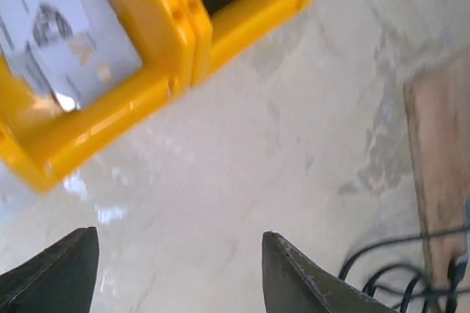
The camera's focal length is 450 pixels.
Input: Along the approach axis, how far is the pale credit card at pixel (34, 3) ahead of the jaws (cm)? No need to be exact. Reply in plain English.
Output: The approach depth from the fingertips to the pale credit card at pixel (34, 3) is about 17 centimetres.
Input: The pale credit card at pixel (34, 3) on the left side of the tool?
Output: yes
